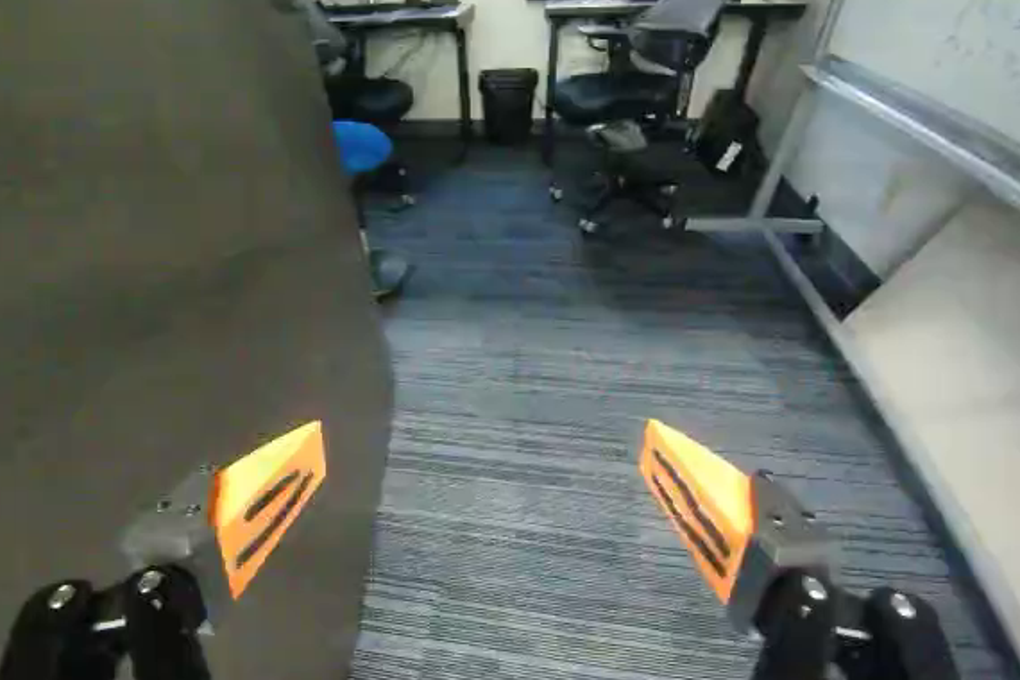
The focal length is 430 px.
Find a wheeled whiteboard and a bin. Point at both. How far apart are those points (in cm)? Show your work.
Wheeled whiteboard: at (943, 68), depth: about 91.7 cm
Bin: at (507, 104), depth: about 269.4 cm
Gap in the image plane: about 121.6 cm
Depth gap = 269.4 - 91.7 = 177.7 cm
Straight-line distance = sqrt(gap in the image plane^2 + depth gap^2) = sqrt(121.6^2 + 177.7^2) = 215.3 cm
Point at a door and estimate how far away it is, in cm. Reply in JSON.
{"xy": [101, 247], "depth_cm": 30.9}
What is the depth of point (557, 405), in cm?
126.0
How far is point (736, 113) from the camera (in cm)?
229.7
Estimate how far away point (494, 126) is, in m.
2.803
